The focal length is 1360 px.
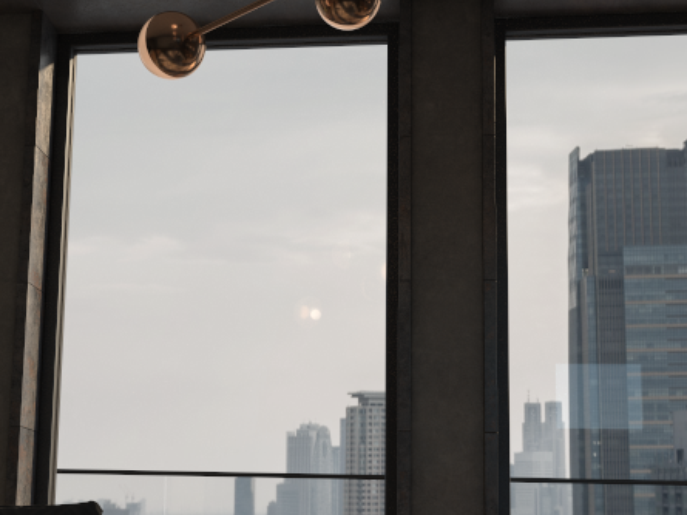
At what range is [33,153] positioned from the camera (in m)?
5.70

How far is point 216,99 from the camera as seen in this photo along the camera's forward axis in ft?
19.7

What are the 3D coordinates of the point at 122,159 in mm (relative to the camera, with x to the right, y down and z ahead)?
(-976, -433, 5983)

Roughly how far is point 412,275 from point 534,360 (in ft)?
2.08

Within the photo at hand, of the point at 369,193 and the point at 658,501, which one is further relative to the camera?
the point at 369,193

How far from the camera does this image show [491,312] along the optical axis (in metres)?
5.42

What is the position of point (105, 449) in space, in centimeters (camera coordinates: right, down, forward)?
(-101, 82, 571)

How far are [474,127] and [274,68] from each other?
3.20 ft

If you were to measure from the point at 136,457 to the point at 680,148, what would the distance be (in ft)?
8.54

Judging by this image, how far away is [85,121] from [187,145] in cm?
48

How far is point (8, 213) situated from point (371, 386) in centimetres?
169

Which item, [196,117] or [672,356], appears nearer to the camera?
[672,356]

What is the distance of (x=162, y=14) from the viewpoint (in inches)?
149

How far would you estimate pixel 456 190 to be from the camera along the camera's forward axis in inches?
219

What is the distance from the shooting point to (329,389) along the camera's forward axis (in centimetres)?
570

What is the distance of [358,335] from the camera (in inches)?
226

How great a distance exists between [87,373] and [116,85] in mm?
1305

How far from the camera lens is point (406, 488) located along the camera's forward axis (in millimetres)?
5294

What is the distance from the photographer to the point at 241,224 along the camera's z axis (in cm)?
588

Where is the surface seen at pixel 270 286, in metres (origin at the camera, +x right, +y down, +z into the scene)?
(-0.31, 0.12, 5.81)
